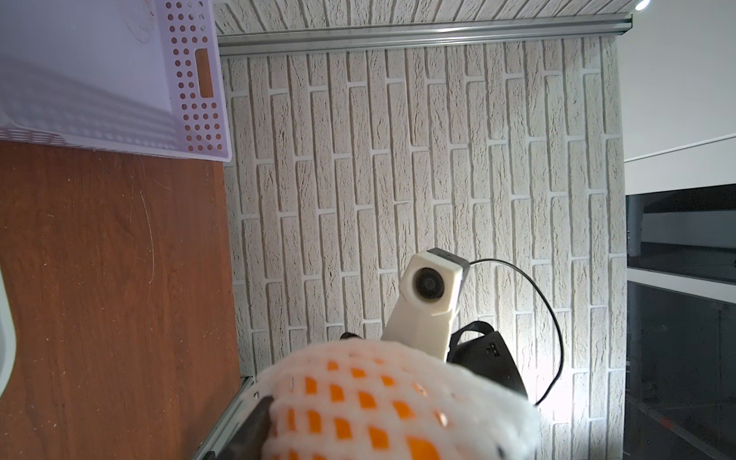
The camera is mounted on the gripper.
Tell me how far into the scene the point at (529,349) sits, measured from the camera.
roughly 28.4 inches
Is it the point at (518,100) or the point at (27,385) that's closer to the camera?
the point at (27,385)
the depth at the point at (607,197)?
roughly 27.8 inches
